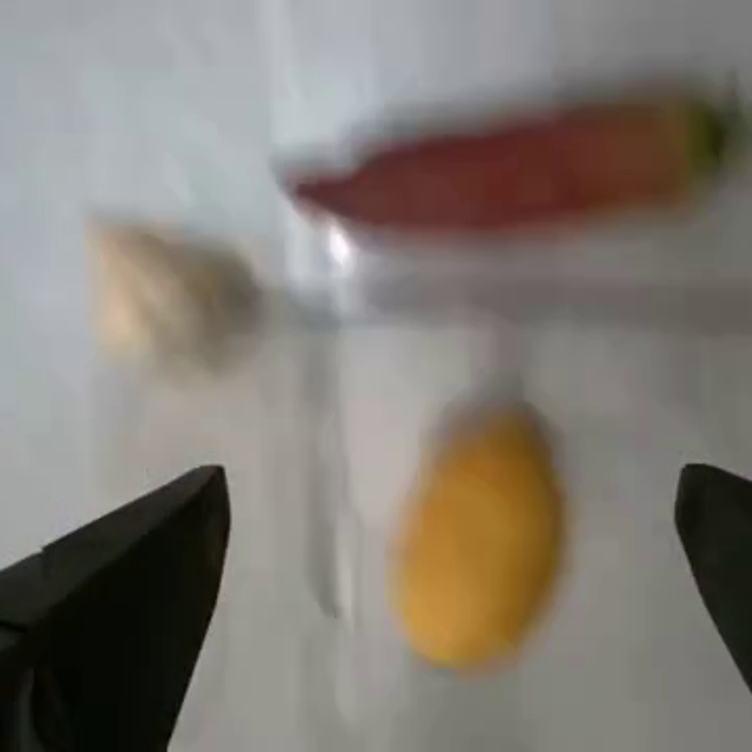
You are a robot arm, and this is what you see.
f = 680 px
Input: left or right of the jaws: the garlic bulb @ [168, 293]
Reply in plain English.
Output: The garlic bulb @ [168, 293] is positioned to the gripper's left.
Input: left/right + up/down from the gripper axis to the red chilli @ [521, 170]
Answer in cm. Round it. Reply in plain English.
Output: The sideways and vertical offset from the gripper's axis to the red chilli @ [521, 170] is 3 cm to the right and 5 cm up.
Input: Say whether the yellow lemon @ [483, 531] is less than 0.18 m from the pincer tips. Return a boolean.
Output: true
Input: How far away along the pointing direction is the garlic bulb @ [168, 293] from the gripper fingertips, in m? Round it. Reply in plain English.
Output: Moving straight along its axis, the tool tip reaches the level of the garlic bulb @ [168, 293] after 0.16 m.
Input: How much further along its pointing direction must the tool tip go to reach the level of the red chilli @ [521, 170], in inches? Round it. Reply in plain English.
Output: Measured along the approach axis, the fingertips are short of the red chilli @ [521, 170] by 4 in.
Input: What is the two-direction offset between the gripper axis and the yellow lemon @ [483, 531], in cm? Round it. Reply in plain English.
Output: The sideways and vertical offset from the gripper's axis to the yellow lemon @ [483, 531] is 2 cm to the right and 6 cm down.
